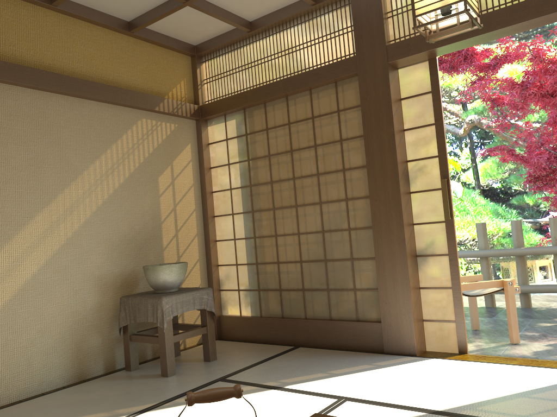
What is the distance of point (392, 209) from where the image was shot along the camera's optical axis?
145 inches

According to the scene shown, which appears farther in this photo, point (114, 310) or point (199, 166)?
point (199, 166)

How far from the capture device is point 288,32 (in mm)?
4366

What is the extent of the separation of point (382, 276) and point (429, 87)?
59.3 inches

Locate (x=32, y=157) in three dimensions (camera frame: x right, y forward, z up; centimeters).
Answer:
(-182, 356, 38)

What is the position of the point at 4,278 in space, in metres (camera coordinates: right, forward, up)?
(-1.89, 3.32, -0.49)

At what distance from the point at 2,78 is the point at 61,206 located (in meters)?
0.99

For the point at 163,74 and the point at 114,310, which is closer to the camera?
the point at 114,310

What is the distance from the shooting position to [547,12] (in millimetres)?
3055

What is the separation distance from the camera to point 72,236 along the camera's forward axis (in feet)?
12.3

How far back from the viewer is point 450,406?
8.30ft

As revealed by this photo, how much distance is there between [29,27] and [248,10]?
1.79 metres

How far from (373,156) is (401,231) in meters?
0.62

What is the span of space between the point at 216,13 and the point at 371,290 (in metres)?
2.68

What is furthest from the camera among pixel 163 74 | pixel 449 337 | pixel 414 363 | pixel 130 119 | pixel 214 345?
pixel 163 74

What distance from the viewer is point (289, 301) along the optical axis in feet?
14.3

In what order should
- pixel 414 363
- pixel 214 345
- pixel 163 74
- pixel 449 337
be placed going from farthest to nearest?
pixel 163 74 > pixel 214 345 > pixel 449 337 > pixel 414 363

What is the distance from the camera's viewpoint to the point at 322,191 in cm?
416

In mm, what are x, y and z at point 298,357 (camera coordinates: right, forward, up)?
(161, 3801, -1176)

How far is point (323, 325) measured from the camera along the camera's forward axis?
4097 mm

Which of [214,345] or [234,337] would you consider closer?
[214,345]

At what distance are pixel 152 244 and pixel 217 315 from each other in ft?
3.36

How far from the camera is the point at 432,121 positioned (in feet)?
12.1
